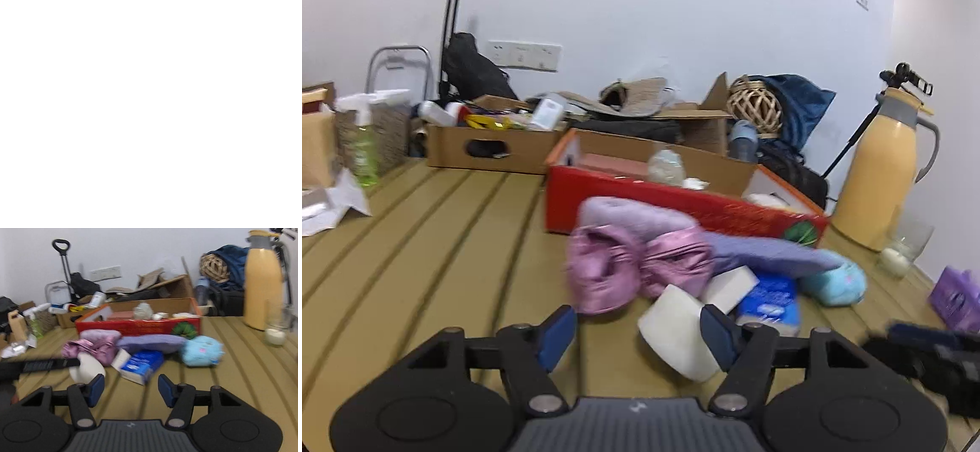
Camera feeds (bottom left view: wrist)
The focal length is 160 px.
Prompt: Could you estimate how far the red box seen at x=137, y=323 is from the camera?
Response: 35.1 cm

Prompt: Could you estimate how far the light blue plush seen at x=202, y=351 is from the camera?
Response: 25.8 cm

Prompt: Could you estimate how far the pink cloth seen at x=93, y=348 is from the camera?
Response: 32.2 cm

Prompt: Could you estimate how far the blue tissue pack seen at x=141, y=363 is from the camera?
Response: 27.2 cm

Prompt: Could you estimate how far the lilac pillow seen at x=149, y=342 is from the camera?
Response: 28.9 cm

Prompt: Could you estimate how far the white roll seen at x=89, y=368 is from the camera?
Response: 24.1 cm

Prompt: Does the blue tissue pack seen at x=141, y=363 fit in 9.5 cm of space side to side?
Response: Yes

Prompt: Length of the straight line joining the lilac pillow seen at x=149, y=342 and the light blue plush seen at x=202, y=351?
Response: 9.8 cm

